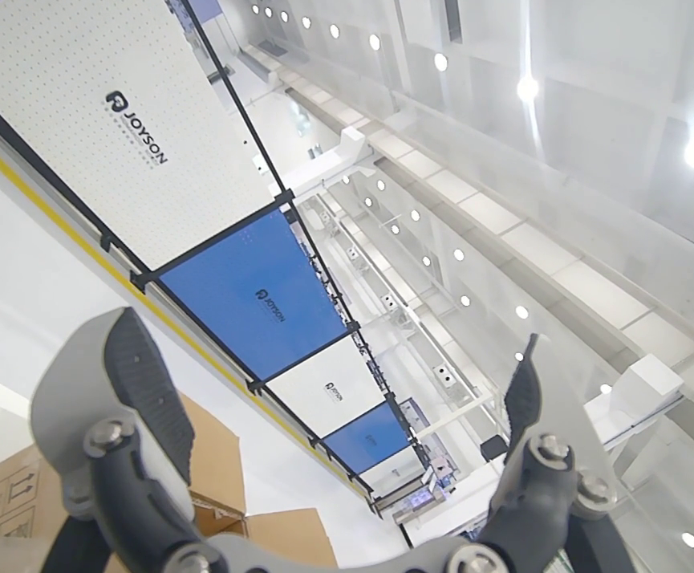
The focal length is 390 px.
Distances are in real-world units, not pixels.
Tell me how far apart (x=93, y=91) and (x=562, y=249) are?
21.099ft

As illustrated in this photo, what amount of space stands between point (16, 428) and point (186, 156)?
204.0 centimetres

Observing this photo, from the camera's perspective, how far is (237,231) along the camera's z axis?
256.8cm

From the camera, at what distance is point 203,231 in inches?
97.28

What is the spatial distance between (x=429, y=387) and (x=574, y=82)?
560.3 cm

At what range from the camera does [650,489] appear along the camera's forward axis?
5.977 metres

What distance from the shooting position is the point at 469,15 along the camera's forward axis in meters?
5.821

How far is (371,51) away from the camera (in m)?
7.815

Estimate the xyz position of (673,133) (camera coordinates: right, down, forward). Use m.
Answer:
(3.860, -1.821, 4.517)

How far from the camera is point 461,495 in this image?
5996mm

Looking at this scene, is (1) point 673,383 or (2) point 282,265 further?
(1) point 673,383

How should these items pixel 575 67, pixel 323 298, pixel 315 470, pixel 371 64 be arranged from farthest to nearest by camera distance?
pixel 371 64 > pixel 575 67 > pixel 315 470 > pixel 323 298

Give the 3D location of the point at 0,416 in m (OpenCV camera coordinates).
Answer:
(-0.409, 0.151, 0.413)

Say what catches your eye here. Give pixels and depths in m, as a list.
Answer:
- ceiling (616, 95): 4.786 m

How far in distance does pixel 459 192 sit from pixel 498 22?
2.709 m

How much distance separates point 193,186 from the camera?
7.516 ft

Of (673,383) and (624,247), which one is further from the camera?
(624,247)

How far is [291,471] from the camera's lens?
3.333 meters
